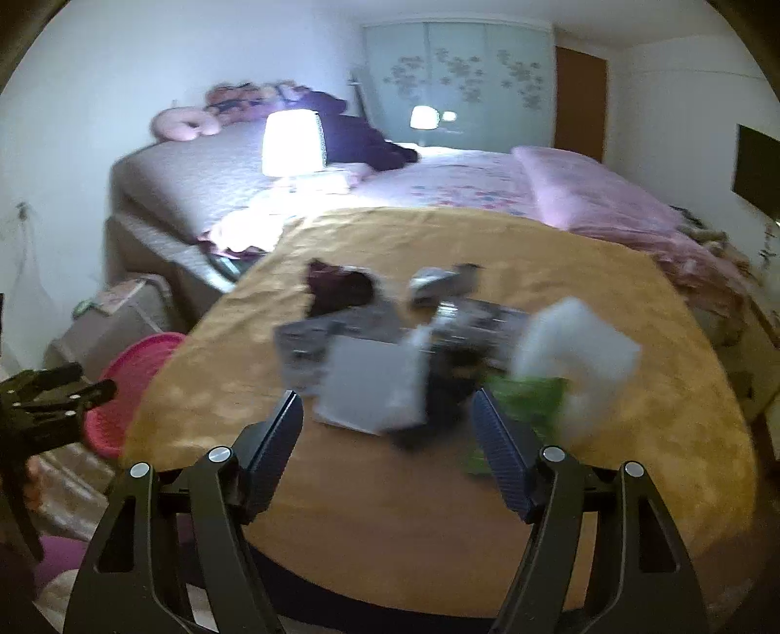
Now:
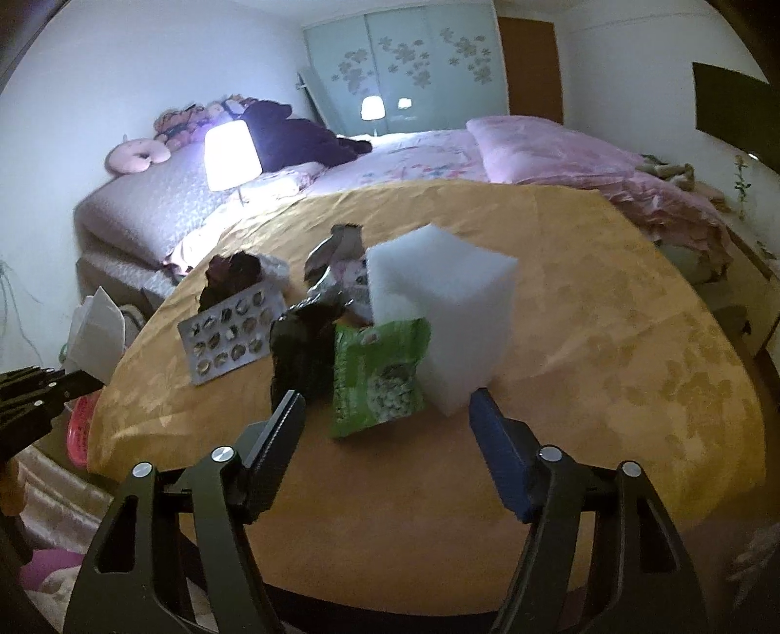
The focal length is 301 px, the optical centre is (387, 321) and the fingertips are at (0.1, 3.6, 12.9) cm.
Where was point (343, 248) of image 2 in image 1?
[461, 286]
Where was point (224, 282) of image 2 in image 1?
[330, 293]
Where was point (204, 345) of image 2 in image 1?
[306, 357]
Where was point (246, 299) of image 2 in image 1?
[362, 318]
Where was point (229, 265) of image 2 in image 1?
[339, 277]
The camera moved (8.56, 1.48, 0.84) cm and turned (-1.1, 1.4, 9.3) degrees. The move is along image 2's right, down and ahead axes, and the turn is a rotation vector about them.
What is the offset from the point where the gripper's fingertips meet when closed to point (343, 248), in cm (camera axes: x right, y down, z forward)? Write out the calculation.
Match in image 1: (461, 286)
Lens distortion: small
Without the rotation = (461, 286) rotated by (1.1, -1.4, -9.3) degrees = (446, 269)
Shift in x = 446 − 343 = 103 px
Pixels from centre = 446 − 387 = 59 px
Depth = (focal length × move right − pixels from centre × move ahead) ÷ shift = (301 × 8.56 − 59 × 0.84) ÷ 103 = (2576.56 − 49.56) ÷ 103 = 2527 ÷ 103 = 24.5 cm
Right of the camera ≈ -3.7 cm
Down from the camera ≈ -6.1 cm
Offset = (right, down, depth) − fingertips = (-3.7, -6.1, 24.5) − (0.1, 3.6, 12.9) = (-3.8, -9.7, 11.6) cm
Is that point where the fingertips would close? no
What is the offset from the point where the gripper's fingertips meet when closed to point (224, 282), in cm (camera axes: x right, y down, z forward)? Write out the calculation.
Match in image 1: (330, 293)
Lens distortion: too large to triangulate
Depth ≈ 22.2 cm
Right of the camera ≈ -13.5 cm
Down from the camera ≈ -3.2 cm
Offset = (right, down, depth) − fingertips = (-13.5, -3.2, 22.2) − (0.1, 3.6, 12.9) = (-13.6, -6.8, 9.3) cm
Is that point where the fingertips would close? no
